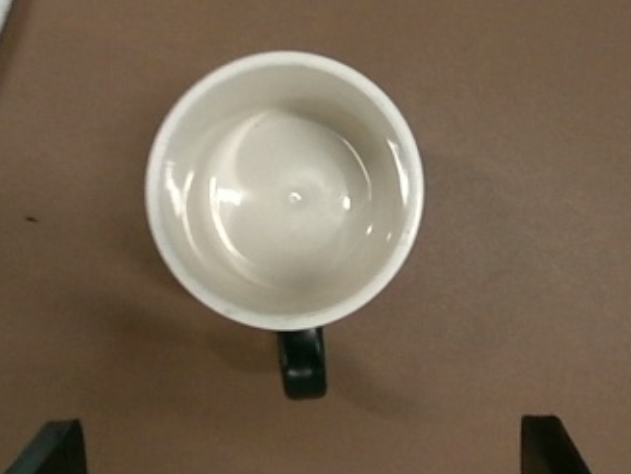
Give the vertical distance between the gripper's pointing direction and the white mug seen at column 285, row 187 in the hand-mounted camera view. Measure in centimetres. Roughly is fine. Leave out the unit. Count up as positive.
3

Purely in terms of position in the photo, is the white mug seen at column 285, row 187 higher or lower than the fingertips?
higher

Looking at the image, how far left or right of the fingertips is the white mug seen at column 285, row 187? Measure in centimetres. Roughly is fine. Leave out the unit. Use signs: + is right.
-2

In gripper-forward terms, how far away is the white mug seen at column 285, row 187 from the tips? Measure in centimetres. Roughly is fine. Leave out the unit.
17

